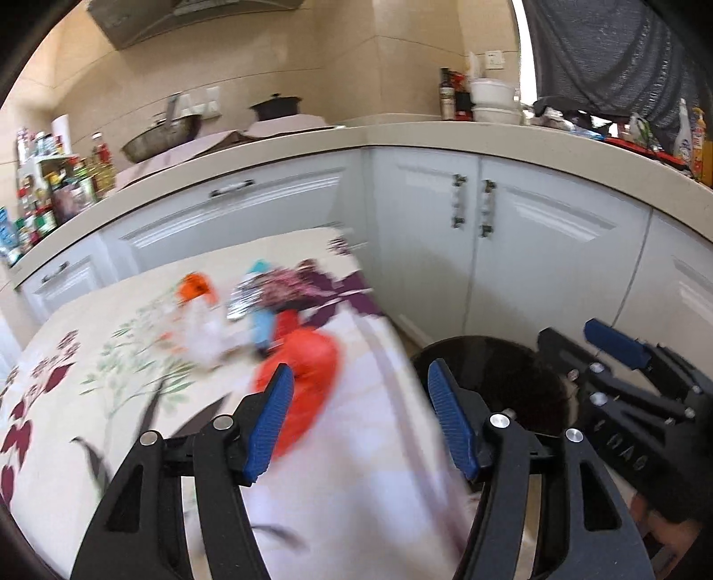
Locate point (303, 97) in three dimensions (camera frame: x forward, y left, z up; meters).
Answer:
(0.994, 0.263, 0.938)

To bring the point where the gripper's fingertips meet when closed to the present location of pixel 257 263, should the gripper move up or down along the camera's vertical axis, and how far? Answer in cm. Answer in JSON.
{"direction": "up", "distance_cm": 8.2}

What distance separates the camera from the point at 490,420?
73mm

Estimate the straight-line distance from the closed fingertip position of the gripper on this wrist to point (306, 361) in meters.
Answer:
0.039

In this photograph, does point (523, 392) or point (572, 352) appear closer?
point (572, 352)

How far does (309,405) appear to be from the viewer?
144mm

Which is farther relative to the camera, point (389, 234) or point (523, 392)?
point (389, 234)

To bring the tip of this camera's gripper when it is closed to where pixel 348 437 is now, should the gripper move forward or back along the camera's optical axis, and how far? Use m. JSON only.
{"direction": "forward", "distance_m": 0.020}

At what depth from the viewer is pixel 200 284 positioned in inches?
10.73

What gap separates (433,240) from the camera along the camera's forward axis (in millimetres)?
667

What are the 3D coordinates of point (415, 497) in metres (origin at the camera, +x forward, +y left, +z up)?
(0.114, -0.029, -0.104)

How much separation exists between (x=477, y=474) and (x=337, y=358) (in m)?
0.116

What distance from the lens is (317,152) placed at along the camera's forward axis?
26.17 inches

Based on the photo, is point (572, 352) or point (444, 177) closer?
point (572, 352)

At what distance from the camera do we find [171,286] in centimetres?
34.5

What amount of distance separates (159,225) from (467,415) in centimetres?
74.9

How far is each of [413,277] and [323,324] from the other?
0.607 m

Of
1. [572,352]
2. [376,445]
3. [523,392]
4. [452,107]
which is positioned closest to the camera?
[572,352]

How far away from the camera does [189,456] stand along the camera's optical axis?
0.062m

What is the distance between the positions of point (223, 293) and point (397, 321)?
2.562 feet

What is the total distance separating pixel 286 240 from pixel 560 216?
0.462m

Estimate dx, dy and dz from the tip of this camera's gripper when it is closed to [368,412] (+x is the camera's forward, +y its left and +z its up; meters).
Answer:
(0.033, -0.005, -0.037)

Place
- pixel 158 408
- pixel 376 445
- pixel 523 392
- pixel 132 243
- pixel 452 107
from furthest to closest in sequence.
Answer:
1. pixel 452 107
2. pixel 132 243
3. pixel 523 392
4. pixel 158 408
5. pixel 376 445

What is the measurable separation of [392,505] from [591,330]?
0.173 meters

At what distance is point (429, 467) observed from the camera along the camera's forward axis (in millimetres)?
128

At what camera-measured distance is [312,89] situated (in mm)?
993

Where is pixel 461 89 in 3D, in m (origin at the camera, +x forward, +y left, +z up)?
(0.719, -0.364, 0.753)
